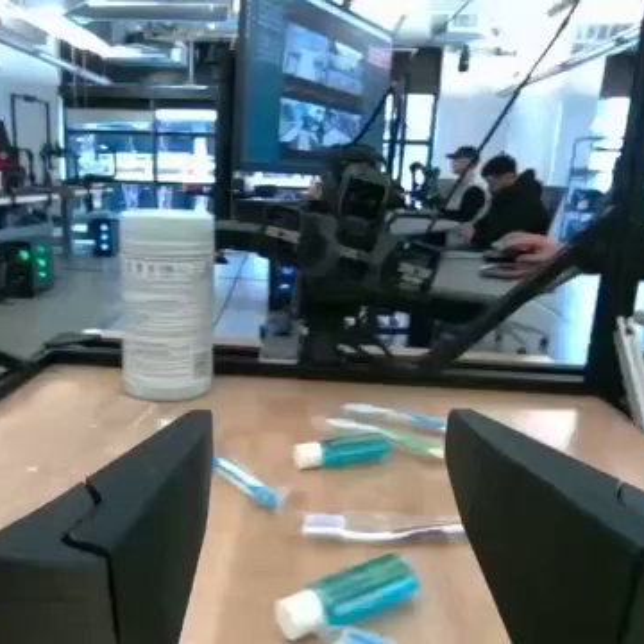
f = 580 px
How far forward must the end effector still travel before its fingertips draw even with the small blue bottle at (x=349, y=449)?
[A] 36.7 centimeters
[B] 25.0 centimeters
A
